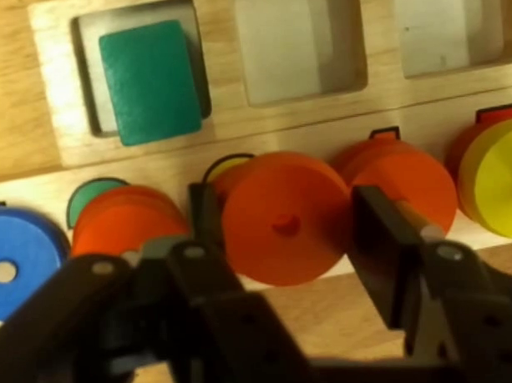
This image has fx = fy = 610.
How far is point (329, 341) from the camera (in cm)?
22.8
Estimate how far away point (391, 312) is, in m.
0.14
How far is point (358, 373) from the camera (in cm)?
9.4
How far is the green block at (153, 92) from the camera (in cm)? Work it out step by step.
Physical size: about 3.2 cm
Edges: (139, 27), (163, 138)
Apparent size = sqrt((163 - 139)^2 + (138 - 27)^2) = 114 px
Depth = focal length * physical size / apparent size = 610 * 3.2 / 114 = 17.1 cm
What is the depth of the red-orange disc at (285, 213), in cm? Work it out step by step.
Physical size: about 3.6 cm
Edges: (285, 152), (287, 284)
Apparent size = sqrt((287 - 285)^2 + (284 - 152)^2) = 132 px
Depth = focal length * physical size / apparent size = 610 * 3.6 / 132 = 16.6 cm
